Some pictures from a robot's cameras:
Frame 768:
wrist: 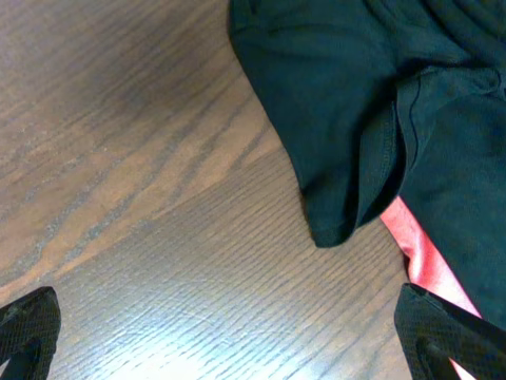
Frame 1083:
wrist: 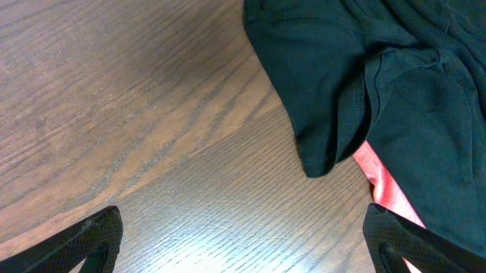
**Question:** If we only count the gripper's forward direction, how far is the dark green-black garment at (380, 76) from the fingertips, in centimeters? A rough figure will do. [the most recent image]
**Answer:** 17 cm

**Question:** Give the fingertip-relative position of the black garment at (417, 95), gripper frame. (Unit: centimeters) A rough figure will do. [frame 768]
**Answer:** 13 cm right, then 3 cm up, then 17 cm forward

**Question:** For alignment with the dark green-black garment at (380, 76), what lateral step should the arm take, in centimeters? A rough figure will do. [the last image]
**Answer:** 13 cm right

